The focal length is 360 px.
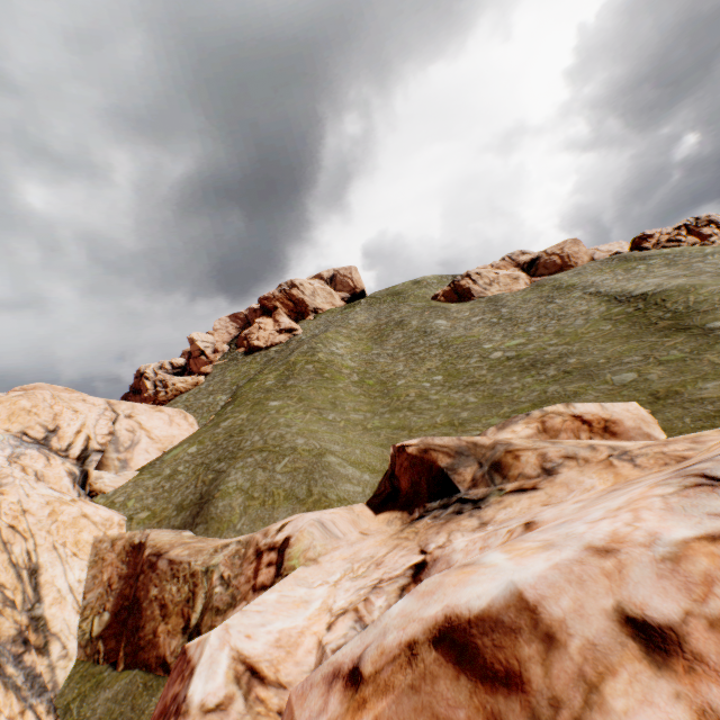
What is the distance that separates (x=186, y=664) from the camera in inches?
273

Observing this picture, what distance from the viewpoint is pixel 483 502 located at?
416 inches

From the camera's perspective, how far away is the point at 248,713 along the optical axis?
563 centimetres

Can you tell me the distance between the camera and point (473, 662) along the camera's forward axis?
261 centimetres

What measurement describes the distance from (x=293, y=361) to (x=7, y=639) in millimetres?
32154

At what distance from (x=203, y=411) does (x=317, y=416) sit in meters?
33.7

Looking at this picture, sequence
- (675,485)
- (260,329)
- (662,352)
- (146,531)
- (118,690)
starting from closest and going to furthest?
(675,485) → (118,690) → (146,531) → (662,352) → (260,329)

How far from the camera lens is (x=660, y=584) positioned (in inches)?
104

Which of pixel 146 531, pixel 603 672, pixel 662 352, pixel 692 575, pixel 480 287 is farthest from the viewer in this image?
pixel 480 287

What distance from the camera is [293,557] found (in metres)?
11.0

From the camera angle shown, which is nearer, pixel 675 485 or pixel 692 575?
pixel 692 575

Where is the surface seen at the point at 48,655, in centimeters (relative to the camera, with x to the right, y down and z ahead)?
(-1055, 1002, 1221)

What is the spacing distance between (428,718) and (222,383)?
212 ft

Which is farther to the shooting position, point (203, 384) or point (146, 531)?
point (203, 384)

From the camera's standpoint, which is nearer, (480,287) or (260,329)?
(480,287)

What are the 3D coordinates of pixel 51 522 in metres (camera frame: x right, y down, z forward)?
(-13.36, 7.03, 15.57)

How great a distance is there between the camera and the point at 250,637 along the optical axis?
673cm

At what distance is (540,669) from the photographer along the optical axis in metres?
2.48

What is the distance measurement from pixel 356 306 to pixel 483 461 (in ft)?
224

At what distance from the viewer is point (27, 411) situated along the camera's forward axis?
21.2m

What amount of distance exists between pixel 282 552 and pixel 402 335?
132 feet

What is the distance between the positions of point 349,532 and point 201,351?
7538cm

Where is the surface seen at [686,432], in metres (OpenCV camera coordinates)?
(12.46, 2.77, 13.73)
